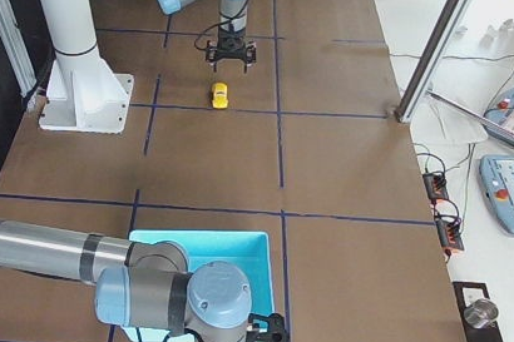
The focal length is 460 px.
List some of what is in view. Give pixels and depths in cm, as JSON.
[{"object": "black box with metal cylinder", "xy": [479, 311], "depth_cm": 108.8}]
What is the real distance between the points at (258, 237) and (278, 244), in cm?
10.7
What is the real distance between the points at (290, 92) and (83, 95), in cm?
66.3
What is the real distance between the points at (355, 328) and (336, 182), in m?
0.435
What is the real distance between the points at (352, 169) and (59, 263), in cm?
93.1
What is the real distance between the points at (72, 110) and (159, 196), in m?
0.429
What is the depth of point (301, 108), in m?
1.481
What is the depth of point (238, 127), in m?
1.430
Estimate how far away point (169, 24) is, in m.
1.743
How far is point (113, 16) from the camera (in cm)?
177.0
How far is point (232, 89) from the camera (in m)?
1.521
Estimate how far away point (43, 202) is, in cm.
126.2
